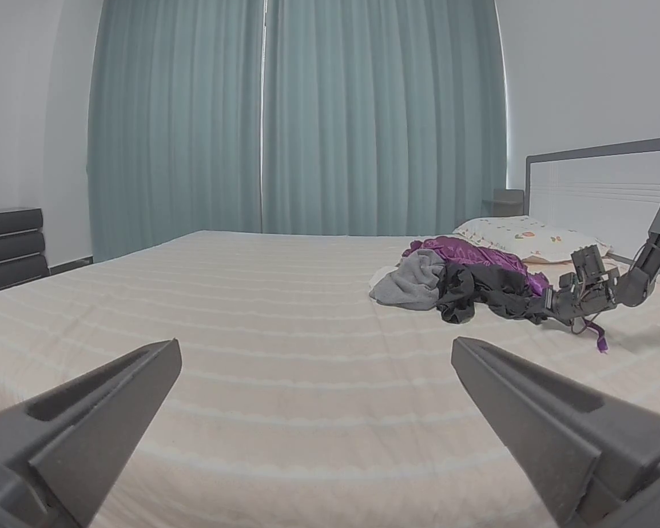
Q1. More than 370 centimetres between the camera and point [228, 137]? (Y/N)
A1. N

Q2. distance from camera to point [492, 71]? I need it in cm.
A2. 160.0 centimetres

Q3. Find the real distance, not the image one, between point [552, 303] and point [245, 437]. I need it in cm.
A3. 59.0 centimetres

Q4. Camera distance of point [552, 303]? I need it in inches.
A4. 20.8 inches

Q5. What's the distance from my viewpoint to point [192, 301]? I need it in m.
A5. 0.711 metres

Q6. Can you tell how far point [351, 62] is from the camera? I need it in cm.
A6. 166.1 centimetres

